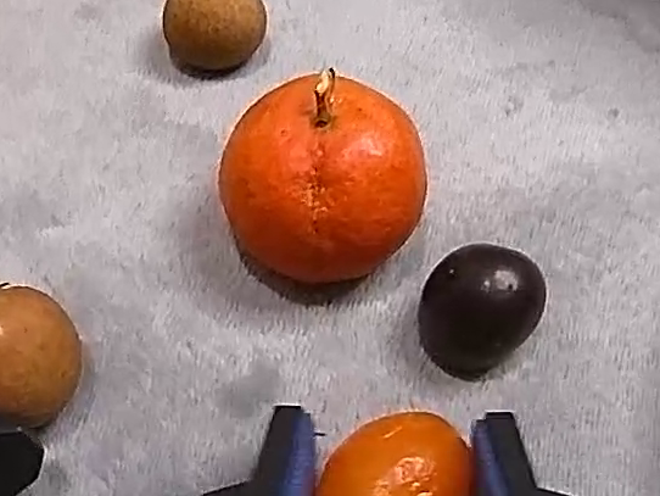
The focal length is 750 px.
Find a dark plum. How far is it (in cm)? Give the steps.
Pixel: (484, 301)
Opposite edges: (428, 355), (526, 257)
Span in the image = sqrt((526 - 428)^2 + (355 - 257)^2) = 139 px
True span: about 2.6 cm
Depth = focal length * true span / span in the image = 750 * 2.6 / 139 = 14.0 cm
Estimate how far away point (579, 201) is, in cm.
16.8
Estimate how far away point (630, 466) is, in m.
0.14
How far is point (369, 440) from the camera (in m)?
0.12
